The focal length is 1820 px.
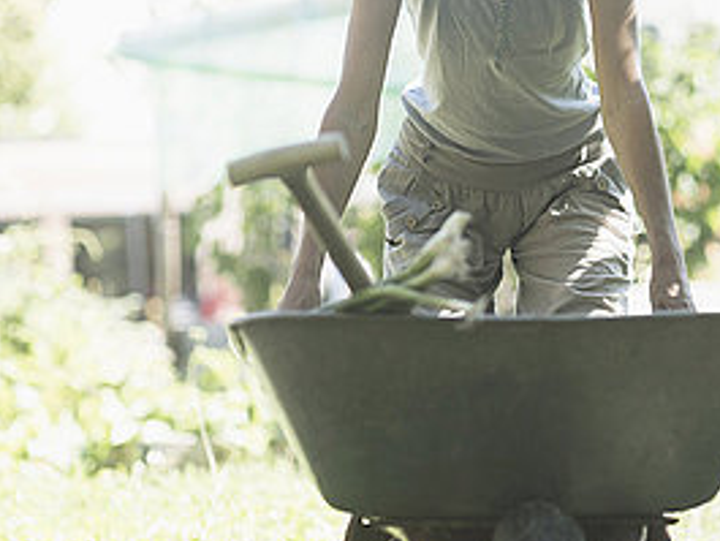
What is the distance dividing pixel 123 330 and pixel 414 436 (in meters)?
5.16

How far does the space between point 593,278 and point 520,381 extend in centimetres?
90

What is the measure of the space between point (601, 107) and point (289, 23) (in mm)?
4296

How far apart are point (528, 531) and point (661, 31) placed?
626 centimetres

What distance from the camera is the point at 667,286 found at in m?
3.08

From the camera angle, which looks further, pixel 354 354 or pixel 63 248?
pixel 63 248

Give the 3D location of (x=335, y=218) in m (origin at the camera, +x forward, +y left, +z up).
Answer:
(2.62, 0.03, 0.07)

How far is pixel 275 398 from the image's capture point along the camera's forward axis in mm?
2563

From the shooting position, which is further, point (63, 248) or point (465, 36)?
point (63, 248)

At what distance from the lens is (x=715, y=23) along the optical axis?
324 inches

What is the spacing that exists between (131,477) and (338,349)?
3.57 meters

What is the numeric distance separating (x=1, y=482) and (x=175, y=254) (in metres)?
4.75

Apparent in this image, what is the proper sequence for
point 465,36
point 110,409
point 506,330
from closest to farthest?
point 506,330, point 465,36, point 110,409

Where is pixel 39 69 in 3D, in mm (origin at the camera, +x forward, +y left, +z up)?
(13443, 2316, 1462)

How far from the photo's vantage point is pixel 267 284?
30.8 ft

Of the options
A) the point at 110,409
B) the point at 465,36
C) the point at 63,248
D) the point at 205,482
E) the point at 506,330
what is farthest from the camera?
the point at 63,248

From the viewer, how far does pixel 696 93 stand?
801 cm

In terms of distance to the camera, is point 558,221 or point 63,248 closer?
point 558,221

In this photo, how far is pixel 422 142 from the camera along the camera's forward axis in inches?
134

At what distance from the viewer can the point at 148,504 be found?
5.25m

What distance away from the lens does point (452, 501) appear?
8.32 ft

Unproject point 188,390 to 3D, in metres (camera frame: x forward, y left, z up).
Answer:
(6.96, 0.64, -0.45)

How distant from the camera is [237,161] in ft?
8.02
